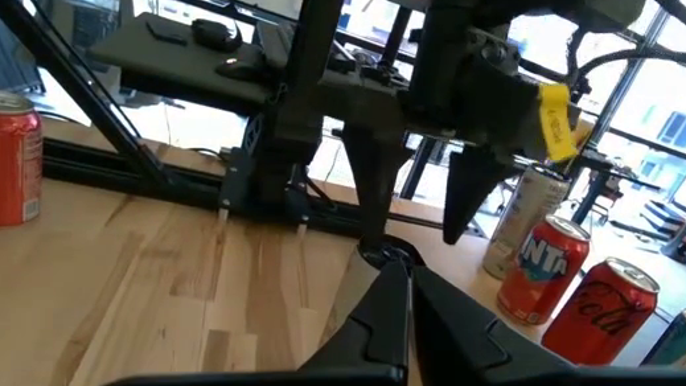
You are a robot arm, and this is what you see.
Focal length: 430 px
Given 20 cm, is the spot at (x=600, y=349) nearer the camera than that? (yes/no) no
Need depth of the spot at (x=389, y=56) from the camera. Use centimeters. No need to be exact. Its depth is about 146 cm.
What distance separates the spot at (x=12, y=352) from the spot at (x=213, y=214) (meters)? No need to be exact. Roughly 0.28 m in a straight line.
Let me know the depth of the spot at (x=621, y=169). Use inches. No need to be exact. Estimated at 109 in.
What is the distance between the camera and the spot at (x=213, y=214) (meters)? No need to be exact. Roughly 0.59 m from the viewpoint.
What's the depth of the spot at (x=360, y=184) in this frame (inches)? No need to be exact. 11 in.
